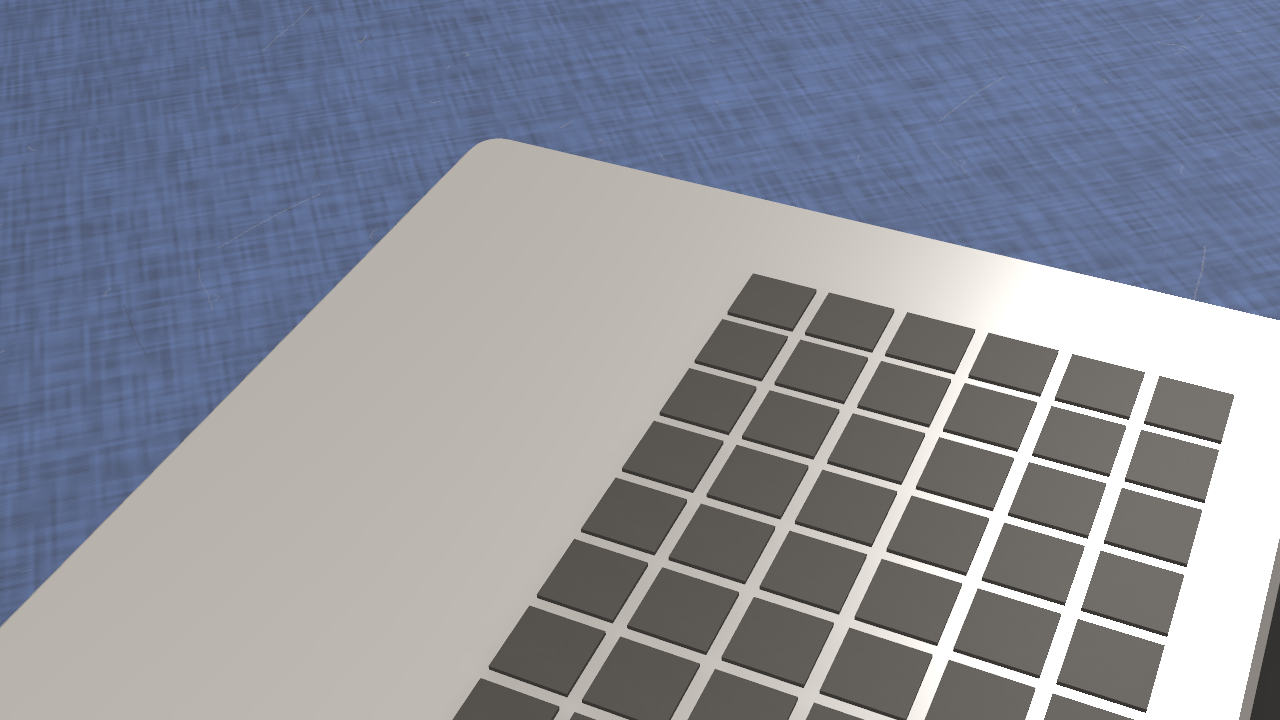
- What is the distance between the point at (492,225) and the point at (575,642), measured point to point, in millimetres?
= 138
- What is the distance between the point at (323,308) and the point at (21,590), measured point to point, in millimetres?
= 93
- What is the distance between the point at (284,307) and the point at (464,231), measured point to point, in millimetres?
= 48
